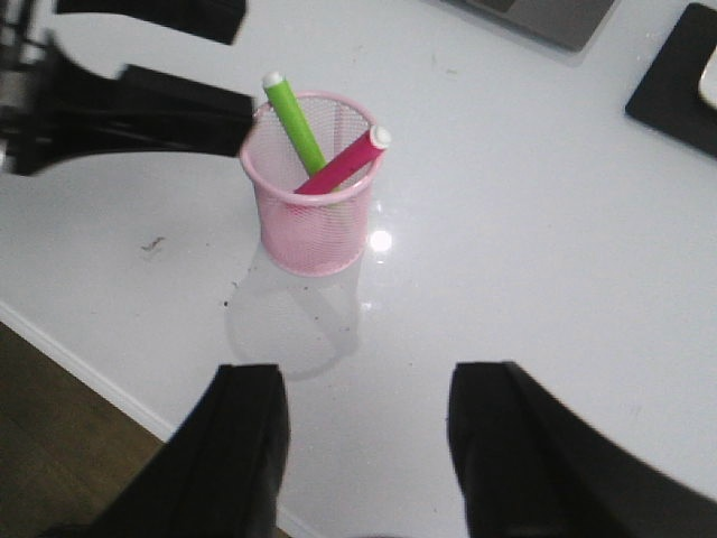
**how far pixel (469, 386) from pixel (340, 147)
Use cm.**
30.6 cm

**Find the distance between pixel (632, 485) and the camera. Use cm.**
7.3 cm

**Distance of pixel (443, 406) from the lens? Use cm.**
36.3 cm

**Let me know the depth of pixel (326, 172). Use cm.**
35.5 cm

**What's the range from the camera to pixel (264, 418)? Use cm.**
9.4 cm

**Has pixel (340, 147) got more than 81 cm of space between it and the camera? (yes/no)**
no

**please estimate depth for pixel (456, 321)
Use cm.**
39.7 cm

